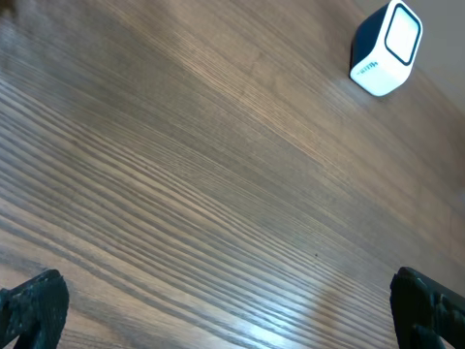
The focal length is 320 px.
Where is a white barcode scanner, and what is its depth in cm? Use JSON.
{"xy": [387, 37], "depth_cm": 48.4}
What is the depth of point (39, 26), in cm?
27.8
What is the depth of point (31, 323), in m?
0.077
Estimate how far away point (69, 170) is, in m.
0.262
